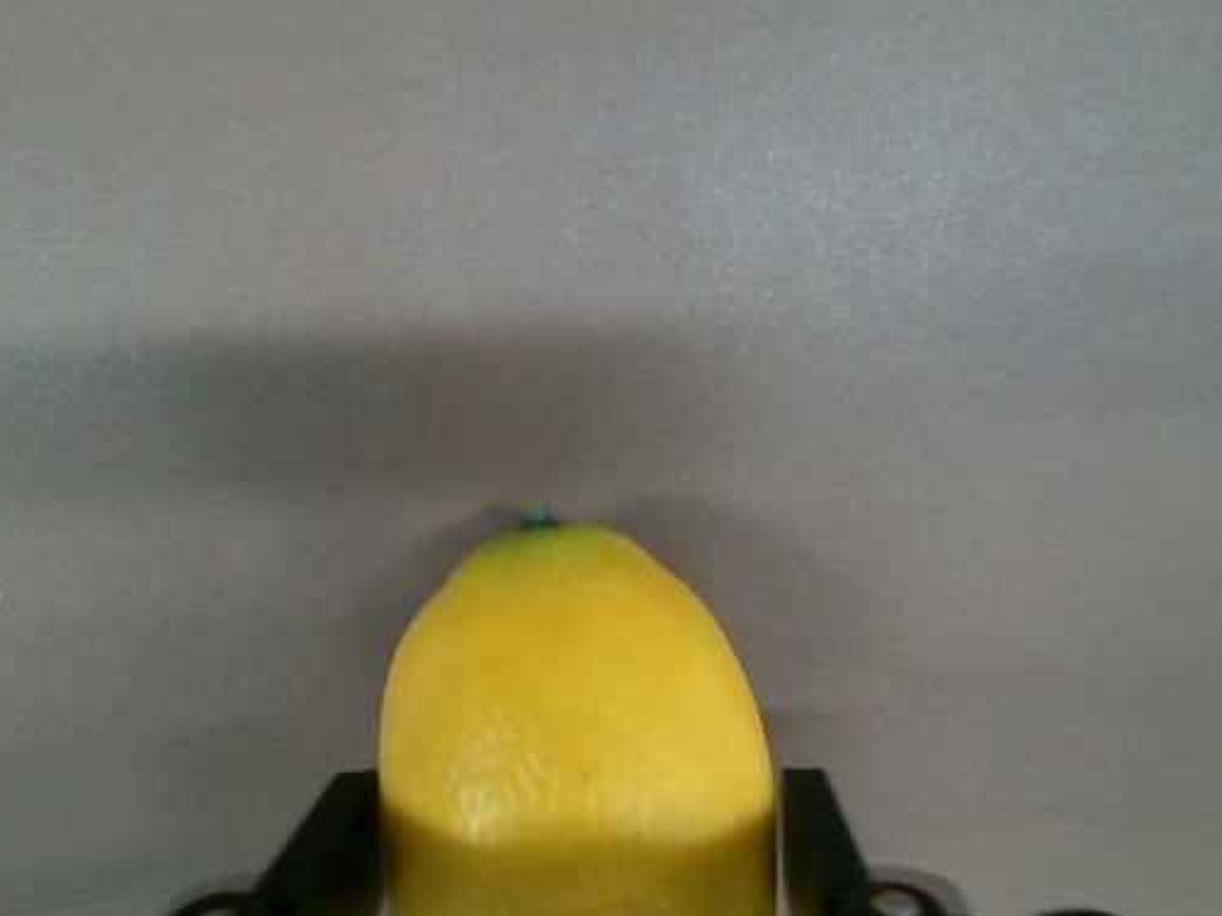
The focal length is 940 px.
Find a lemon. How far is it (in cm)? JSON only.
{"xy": [574, 759], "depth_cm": 12.1}
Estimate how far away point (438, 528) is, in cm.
17.0
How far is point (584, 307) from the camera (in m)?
0.16
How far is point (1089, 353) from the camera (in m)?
0.17
